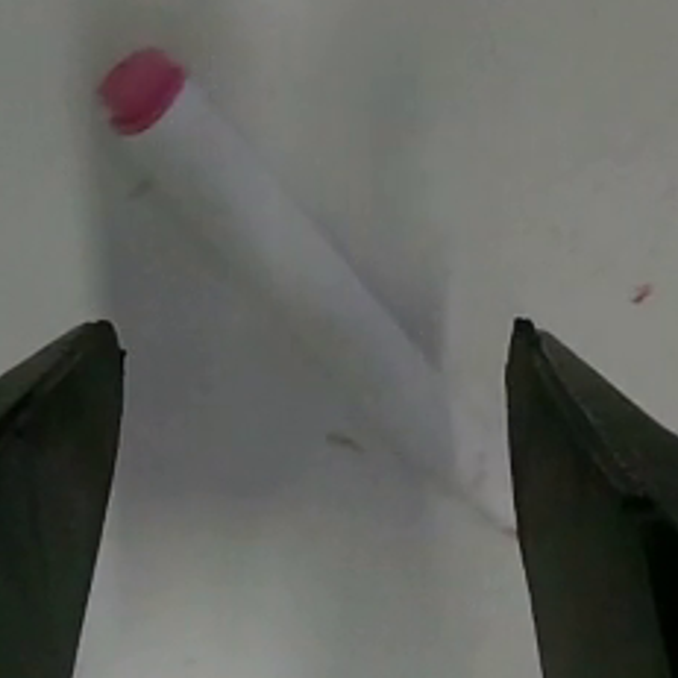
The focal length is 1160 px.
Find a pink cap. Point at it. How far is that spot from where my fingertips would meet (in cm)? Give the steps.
Where the fingertips would meet: at (307, 354), depth ≈ 14.9 cm
Pink cap: at (145, 83), depth ≈ 16.1 cm
Ahead = object depth - fingertip depth = 16.1 - 14.9 = 1.2 cm
Right of the fingertips ≈ -2.3 cm
Down from the fingertips ≈ -3.6 cm
Straight-line distance = √(ahead² + right² + down²) = √(1.2² + (-2.3)² + (-3.6)²) = 4.4 cm
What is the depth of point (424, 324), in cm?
18.7
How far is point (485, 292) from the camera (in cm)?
18.5
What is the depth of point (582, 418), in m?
0.109
